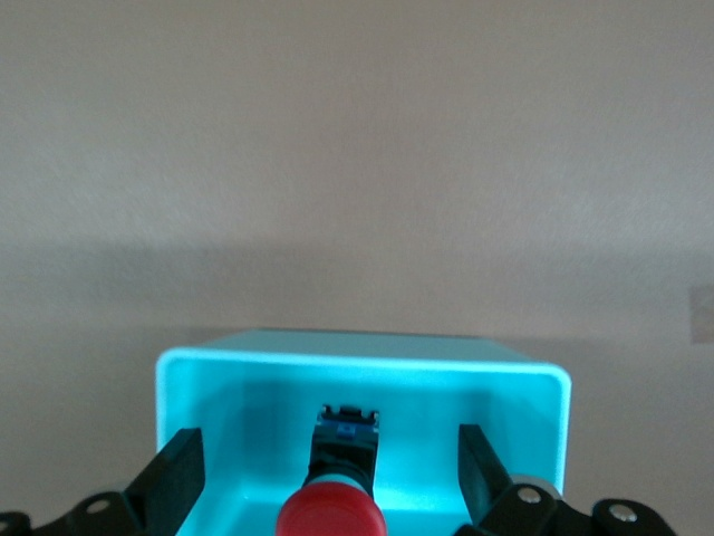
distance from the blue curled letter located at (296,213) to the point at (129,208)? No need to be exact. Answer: This image doesn't seem to have a blue curled letter in it.
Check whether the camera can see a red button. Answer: Yep.
